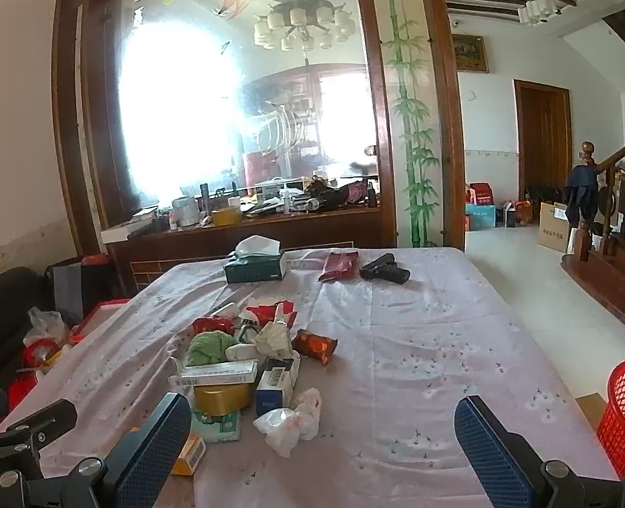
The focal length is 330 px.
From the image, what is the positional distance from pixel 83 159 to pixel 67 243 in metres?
0.458

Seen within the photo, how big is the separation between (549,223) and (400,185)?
2800 millimetres

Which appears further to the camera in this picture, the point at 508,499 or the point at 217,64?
the point at 217,64

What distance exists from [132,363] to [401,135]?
3.662 ft

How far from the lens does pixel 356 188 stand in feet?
3.857

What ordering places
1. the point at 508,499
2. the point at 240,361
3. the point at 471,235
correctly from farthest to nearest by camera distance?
the point at 471,235 → the point at 240,361 → the point at 508,499

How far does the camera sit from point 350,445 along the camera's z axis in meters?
0.313

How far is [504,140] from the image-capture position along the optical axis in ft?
12.982

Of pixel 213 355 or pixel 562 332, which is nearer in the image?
pixel 213 355

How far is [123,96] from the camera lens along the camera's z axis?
53.97 inches

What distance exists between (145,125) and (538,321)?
8.493 ft

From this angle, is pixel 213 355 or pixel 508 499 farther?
pixel 213 355

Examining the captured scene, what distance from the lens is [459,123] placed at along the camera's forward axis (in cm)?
101.0

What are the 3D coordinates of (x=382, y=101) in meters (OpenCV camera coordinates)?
(0.229, -0.520, 1.026)

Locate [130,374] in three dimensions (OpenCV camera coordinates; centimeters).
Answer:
(-31.3, 19.4, 47.8)

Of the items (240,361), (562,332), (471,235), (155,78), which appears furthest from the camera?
(471,235)

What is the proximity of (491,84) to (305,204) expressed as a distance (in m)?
4.234

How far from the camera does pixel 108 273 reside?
135.7cm

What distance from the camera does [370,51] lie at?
97.0cm

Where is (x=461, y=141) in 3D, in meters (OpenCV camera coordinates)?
(0.505, -0.401, 1.023)

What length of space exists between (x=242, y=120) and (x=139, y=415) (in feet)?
5.006

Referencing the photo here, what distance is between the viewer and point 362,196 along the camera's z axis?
1183mm

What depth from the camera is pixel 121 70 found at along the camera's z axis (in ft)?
4.318
